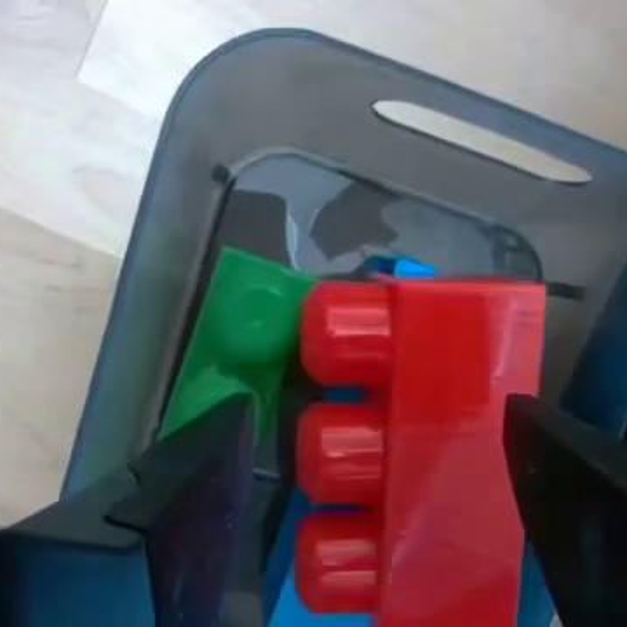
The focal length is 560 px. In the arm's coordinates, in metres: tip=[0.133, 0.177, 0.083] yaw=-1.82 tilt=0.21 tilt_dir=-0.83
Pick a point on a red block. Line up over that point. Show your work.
Red block: at (436, 443)
Where the gripper would land: (348, 361)
Error right in the image ≈ 0.024 m
Error up in the image ≈ -0.022 m
Image right, in the arm's axes = (cos(yaw), sin(yaw)) = (cos(-1.82), sin(-1.82)) = (-0.247, -0.969)
Image up, in the arm's axes = (-sin(yaw), cos(yaw)) = (0.969, -0.247)
Move = error right · image right + error up · image up = 0.024 · (-0.247, -0.969) + (-0.022) · (0.969, -0.247) = (-0.027, -0.018) m
New position = tip + move = (0.133, 0.177) + (-0.027, -0.018) = (0.106, 0.159) m
Distance to move = √((-0.027)² + (-0.018)²) = 0.032 m
Lined up to begin with (within 0.02 m)? 0.032 ≥ 0.02, so no
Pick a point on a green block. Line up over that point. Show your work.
Green block: at (232, 340)
Where the gripper would land: (348, 361)
Error right in the image ≈ -0.029 m
Error up in the image ≈ 0.006 m
Image right, in the arm's axes = (cos(yaw), sin(yaw)) = (cos(-1.82), sin(-1.82)) = (-0.247, -0.969)
Image up, in the arm's axes = (-sin(yaw), cos(yaw)) = (0.969, -0.247)
Move = error right · image right + error up · image up = -0.029 · (-0.247, -0.969) + 0.006 · (0.969, -0.247) = (0.013, 0.027) m
New position = tip + move = (0.133, 0.177) + (0.013, 0.027) = (0.146, 0.204) m
Distance to move = √(0.013² + 0.027²) = 0.030 m
Lined up to begin with (within 0.02 m)? 0.030 ≥ 0.02, so no
